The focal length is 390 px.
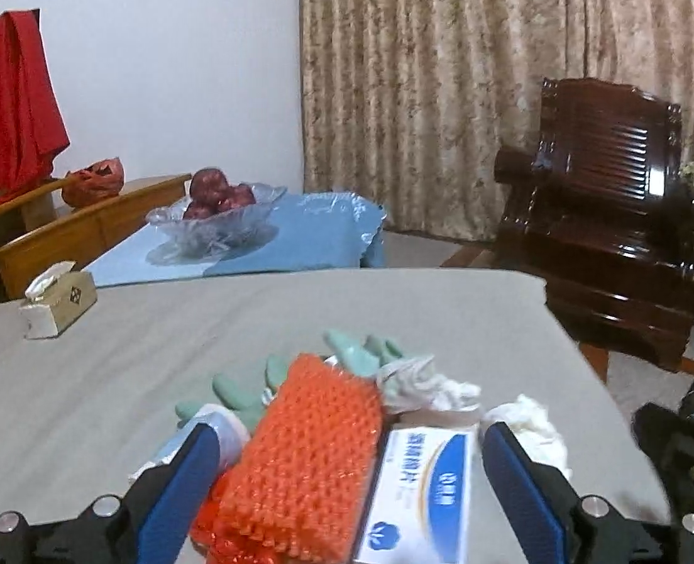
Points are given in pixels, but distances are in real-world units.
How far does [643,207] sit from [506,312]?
1485 mm

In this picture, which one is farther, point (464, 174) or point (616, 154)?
point (464, 174)

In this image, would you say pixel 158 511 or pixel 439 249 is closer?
pixel 158 511

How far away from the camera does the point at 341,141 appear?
2.410 m

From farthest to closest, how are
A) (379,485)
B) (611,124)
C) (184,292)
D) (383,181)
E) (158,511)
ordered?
1. (383,181)
2. (611,124)
3. (184,292)
4. (379,485)
5. (158,511)

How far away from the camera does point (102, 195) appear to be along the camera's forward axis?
1.165 metres

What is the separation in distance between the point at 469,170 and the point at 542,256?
3.359ft

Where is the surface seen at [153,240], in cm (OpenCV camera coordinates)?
(-44.5, -10.6, 81.3)

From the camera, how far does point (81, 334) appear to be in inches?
17.18

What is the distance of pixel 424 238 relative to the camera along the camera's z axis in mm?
2277

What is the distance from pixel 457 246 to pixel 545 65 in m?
1.141

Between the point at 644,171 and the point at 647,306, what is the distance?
749mm

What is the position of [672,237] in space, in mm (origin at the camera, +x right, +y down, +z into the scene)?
(1168, -206, 1028)

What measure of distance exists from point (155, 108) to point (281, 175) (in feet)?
3.354

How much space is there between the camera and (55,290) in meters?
0.450

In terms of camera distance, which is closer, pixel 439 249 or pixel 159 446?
pixel 159 446

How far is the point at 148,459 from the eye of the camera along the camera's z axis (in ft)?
0.811

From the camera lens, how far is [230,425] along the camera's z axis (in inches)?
8.66

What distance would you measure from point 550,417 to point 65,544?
316 millimetres

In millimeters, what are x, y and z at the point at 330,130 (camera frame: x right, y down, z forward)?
(-110, -1004, 2422)

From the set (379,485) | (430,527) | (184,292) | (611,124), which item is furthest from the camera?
(611,124)

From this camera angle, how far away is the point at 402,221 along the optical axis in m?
2.386

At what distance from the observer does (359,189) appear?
8.046 ft
